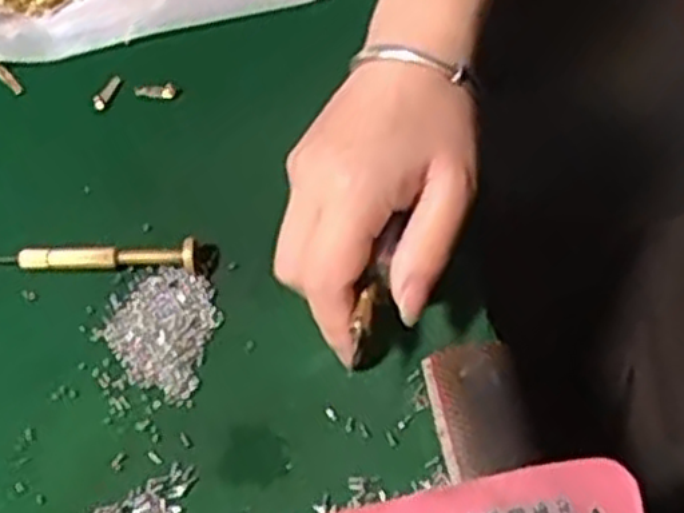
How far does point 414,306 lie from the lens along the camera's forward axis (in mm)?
349

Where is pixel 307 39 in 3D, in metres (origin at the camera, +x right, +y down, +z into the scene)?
(-0.017, -0.107, 0.469)

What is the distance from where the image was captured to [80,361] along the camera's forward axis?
37.7cm

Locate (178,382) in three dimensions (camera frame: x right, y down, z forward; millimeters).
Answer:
(-64, 49, 371)

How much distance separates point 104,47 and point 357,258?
0.194 m

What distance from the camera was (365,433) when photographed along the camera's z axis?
362 mm

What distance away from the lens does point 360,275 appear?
35.1 cm

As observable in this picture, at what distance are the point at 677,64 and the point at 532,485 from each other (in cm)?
25.6

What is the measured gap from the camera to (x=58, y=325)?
387 millimetres

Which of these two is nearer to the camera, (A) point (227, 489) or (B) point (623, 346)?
(A) point (227, 489)

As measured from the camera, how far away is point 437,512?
0.340 metres

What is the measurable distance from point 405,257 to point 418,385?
5.5cm

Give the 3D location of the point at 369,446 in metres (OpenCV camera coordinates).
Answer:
(0.010, 0.072, 0.360)

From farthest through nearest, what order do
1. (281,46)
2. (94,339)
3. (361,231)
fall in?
(281,46) > (94,339) > (361,231)

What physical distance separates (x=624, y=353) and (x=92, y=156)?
0.285 m

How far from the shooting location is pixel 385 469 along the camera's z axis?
0.355 metres

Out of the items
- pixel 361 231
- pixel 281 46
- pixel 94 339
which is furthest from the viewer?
pixel 281 46

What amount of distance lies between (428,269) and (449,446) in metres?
0.067

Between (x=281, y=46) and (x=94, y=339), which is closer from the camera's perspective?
(x=94, y=339)

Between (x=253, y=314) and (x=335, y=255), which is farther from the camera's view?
(x=253, y=314)

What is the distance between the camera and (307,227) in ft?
1.161

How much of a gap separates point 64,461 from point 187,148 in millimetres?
159

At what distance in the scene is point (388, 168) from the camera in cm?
34.1
